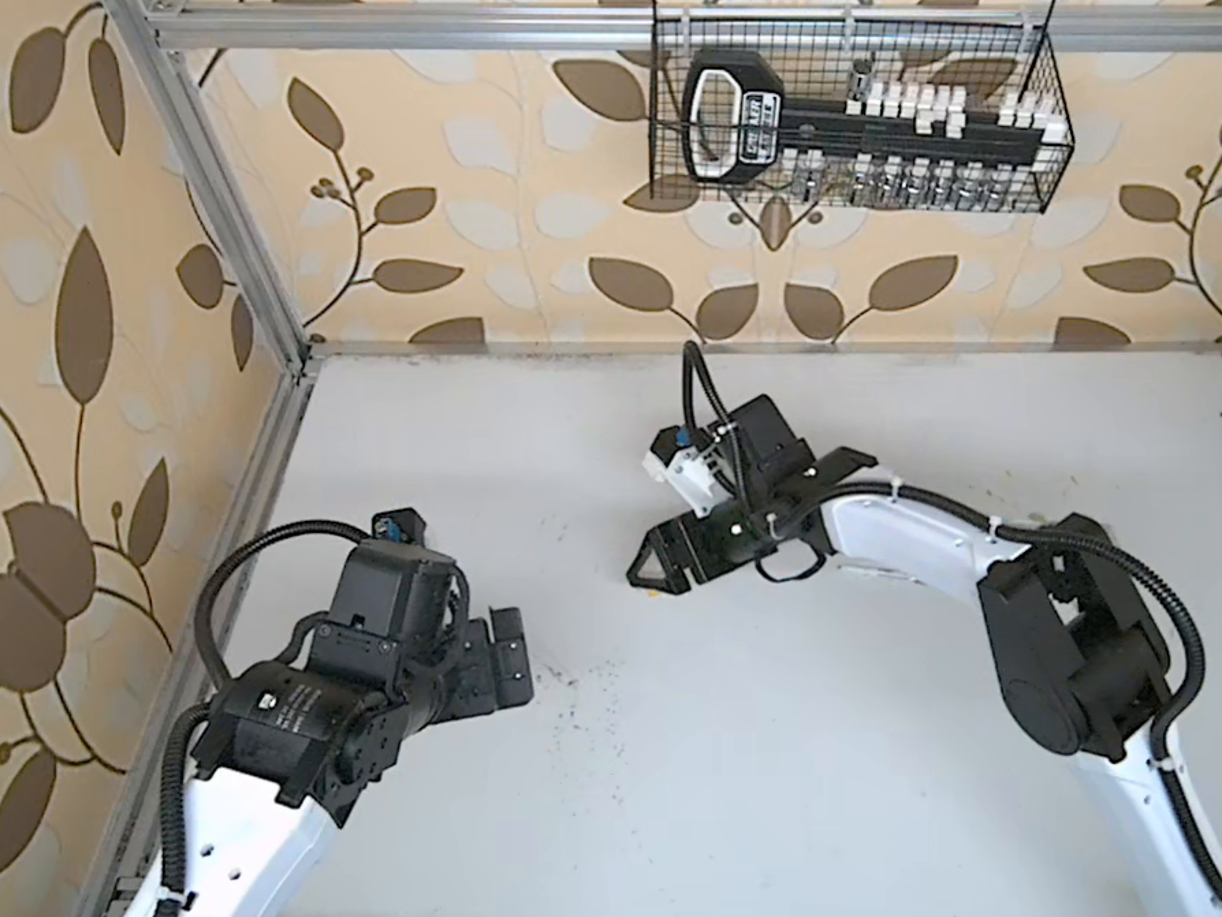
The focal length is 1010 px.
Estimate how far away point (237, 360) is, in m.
1.183
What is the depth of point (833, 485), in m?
0.777
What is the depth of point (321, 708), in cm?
50.6
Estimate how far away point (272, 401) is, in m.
1.269
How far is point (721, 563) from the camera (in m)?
0.925
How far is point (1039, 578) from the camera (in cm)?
65.1
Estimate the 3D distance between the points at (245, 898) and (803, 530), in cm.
46.5
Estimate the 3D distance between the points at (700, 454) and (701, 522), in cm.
6.5
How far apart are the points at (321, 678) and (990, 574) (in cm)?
39.4
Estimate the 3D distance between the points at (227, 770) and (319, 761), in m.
0.045
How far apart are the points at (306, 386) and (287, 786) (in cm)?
84.6
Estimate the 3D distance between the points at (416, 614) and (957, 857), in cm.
52.9
